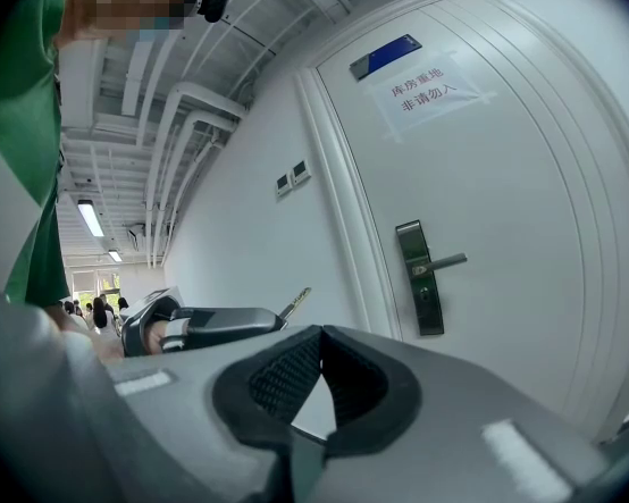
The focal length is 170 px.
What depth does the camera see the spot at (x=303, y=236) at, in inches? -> 20.8 inches
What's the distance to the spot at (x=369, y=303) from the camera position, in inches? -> 19.5 inches
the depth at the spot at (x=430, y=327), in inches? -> 17.4 inches
